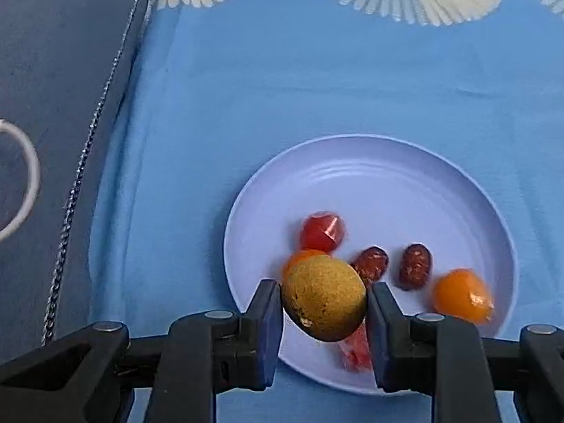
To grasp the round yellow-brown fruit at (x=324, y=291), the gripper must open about 22 mm.
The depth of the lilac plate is 385 mm.
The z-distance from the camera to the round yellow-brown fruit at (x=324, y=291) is 135 mm.
